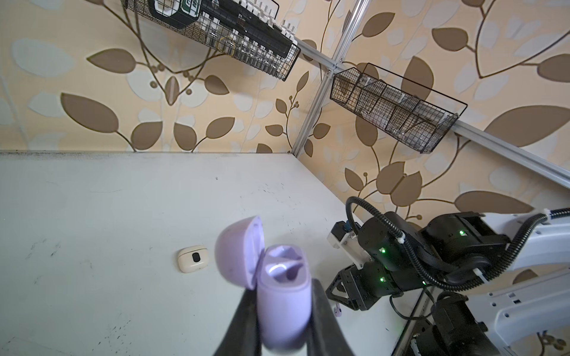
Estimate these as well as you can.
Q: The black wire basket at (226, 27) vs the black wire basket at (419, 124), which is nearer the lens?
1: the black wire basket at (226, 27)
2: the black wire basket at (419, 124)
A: 1
